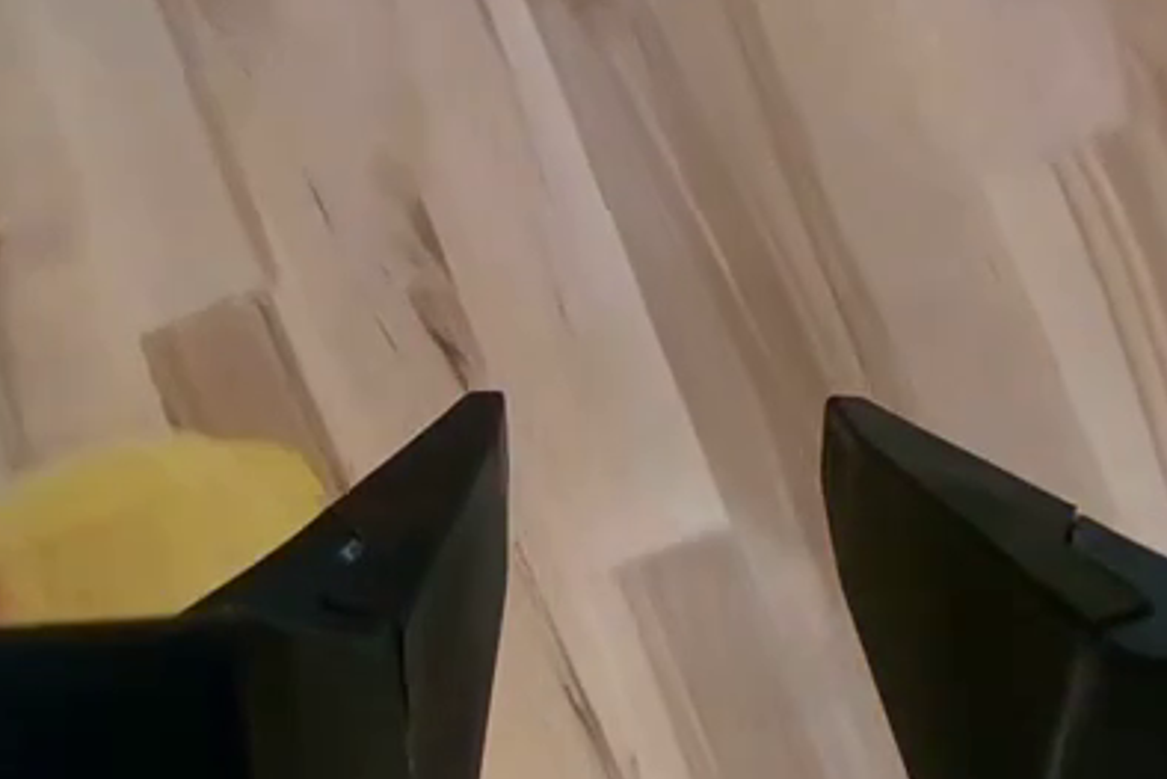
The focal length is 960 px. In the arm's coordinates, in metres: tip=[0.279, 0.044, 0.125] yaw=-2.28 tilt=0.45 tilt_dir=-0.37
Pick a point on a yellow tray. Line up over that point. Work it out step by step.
Yellow tray: pixel (25, 537)
Spot straight below the gripper: (733, 377)
Offset right in the picture ≈ -0.191 m
Offset up in the picture ≈ -0.046 m
Picture right, in the arm's axes = (cos(yaw), sin(yaw)) = (cos(-2.28), sin(-2.28)) = (-0.651, -0.759)
Picture up, in the arm's axes = (-sin(yaw), cos(yaw)) = (0.759, -0.651)
Move = offset right × picture right + offset up × picture up = -0.191 × (-0.651, -0.759) + (-0.046) × (0.759, -0.651) = (0.089, 0.175) m
Goal = tip + move = (0.279, 0.044) + (0.089, 0.175) = (0.368, 0.219) m
Length of the move = √(0.089² + 0.175²) = 0.196 m
Lined up already (within 0.02 m)? 0.196 ≥ 0.02, so no
